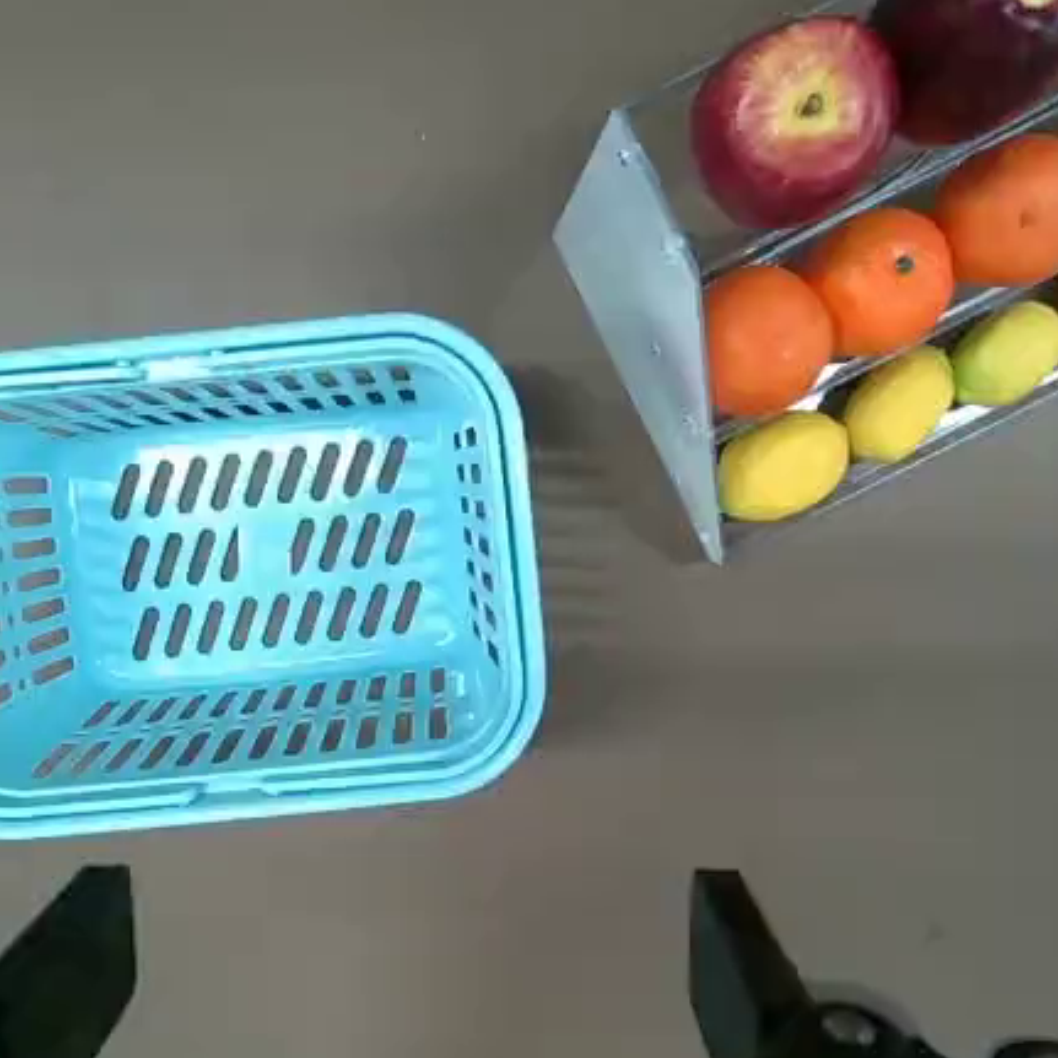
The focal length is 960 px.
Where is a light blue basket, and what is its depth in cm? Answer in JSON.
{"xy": [195, 575], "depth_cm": 62.9}
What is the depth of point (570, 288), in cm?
61.2
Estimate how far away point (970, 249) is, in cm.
47.2
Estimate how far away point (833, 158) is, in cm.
36.6
